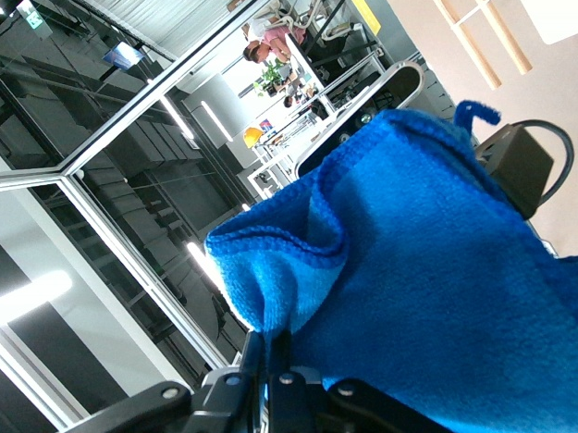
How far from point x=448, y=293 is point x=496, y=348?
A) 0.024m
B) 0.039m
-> A
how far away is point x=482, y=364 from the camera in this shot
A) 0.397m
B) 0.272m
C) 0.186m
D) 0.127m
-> D
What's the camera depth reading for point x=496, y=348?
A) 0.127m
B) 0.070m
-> A
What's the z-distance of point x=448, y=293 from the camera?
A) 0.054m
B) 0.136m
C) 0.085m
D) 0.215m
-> B
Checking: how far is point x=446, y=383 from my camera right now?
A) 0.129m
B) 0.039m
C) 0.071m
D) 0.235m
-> A
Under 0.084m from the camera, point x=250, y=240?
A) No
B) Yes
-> A
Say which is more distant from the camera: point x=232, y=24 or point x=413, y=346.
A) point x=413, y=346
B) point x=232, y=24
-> B
